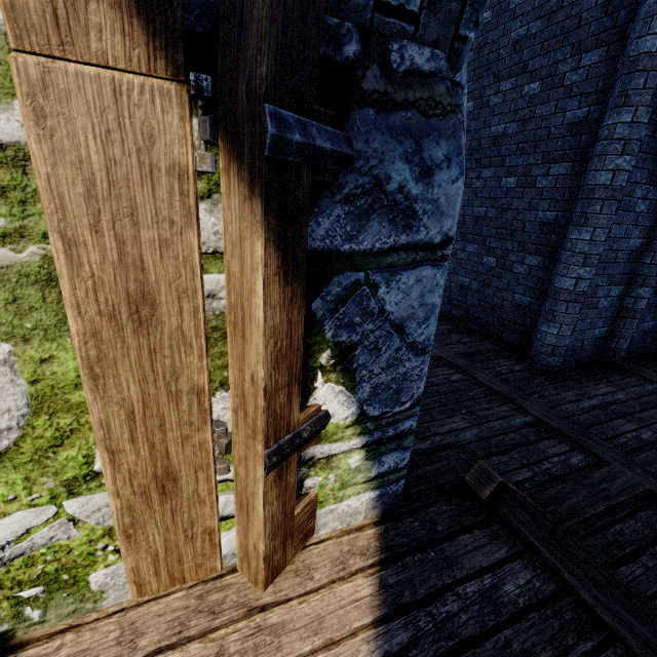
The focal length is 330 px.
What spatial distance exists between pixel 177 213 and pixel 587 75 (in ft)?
22.3

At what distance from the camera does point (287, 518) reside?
64.0 inches

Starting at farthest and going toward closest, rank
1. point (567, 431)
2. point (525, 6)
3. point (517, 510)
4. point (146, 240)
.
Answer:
point (525, 6) > point (567, 431) > point (517, 510) > point (146, 240)

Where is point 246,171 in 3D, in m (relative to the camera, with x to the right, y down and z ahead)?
(-0.24, -0.47, 0.98)

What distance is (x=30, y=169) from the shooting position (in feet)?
2.99

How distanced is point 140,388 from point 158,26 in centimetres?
112

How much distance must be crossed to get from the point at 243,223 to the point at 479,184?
287 inches

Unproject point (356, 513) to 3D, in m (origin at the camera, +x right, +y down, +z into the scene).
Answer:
(0.17, 1.14, 2.02)

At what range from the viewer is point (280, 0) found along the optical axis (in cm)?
85

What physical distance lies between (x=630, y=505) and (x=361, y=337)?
3.37m

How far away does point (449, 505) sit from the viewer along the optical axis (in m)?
2.22

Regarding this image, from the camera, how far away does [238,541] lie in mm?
1637

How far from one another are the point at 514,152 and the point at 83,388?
7452 mm

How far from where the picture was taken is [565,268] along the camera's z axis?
511 cm

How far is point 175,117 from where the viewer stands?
3.22 ft

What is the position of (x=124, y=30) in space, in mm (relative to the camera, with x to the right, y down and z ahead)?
(-540, -790, 871)

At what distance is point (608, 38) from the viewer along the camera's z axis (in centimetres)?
468

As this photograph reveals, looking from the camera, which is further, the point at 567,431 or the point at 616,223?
the point at 616,223

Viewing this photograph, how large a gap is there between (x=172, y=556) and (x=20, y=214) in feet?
5.14

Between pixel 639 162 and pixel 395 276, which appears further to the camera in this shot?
pixel 639 162

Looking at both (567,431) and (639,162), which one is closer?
(567,431)

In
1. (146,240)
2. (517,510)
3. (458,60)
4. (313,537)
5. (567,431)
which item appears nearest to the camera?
(146,240)

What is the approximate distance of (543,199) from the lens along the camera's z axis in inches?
224
